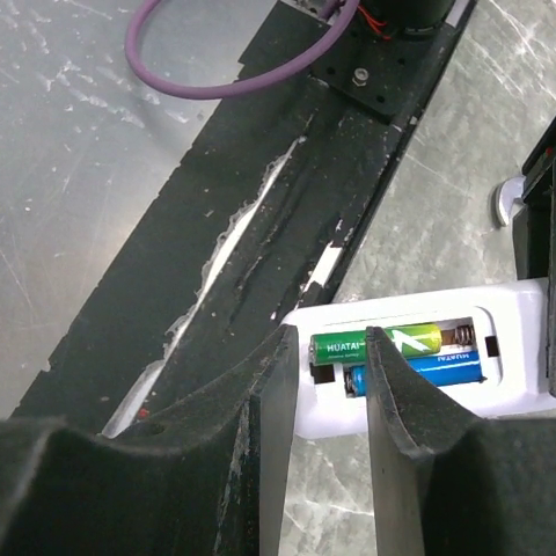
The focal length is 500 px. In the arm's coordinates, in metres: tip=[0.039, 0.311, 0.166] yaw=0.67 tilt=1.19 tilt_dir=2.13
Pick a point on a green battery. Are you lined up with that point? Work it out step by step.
Green battery: pixel (337, 348)
Spot straight below the gripper: (320, 345)
Error right in the picture ≈ 0.005 m
Error up in the picture ≈ -0.002 m
Picture right, in the arm's axes = (cos(yaw), sin(yaw)) = (cos(0.67), sin(0.67)) = (0.784, 0.621)
Picture up, in the arm's axes = (-sin(yaw), cos(yaw)) = (-0.621, 0.784)
Move = error right × picture right + error up × picture up = 0.005 × (0.784, 0.621) + (-0.002) × (-0.621, 0.784) = (0.005, 0.002) m
Goal = tip + move = (0.039, 0.311) + (0.005, 0.002) = (0.044, 0.313) m
Length of the move = √(0.005² + 0.002²) = 0.005 m
Lined up (within 0.02 m)? 0.005 < 0.02, so yes
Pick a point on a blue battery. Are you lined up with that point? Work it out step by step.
Blue battery: pixel (453, 370)
Spot straight below the gripper: (320, 345)
Error right in the picture ≈ 0.042 m
Error up in the picture ≈ -0.008 m
Picture right, in the arm's axes = (cos(yaw), sin(yaw)) = (cos(0.67), sin(0.67)) = (0.784, 0.621)
Picture up, in the arm's axes = (-sin(yaw), cos(yaw)) = (-0.621, 0.784)
Move = error right × picture right + error up × picture up = 0.042 × (0.784, 0.621) + (-0.008) × (-0.621, 0.784) = (0.038, 0.020) m
Goal = tip + move = (0.039, 0.311) + (0.038, 0.020) = (0.077, 0.331) m
Length of the move = √(0.038² + 0.020²) = 0.043 m
Lined up (within 0.02 m)? 0.043 ≥ 0.02, so no
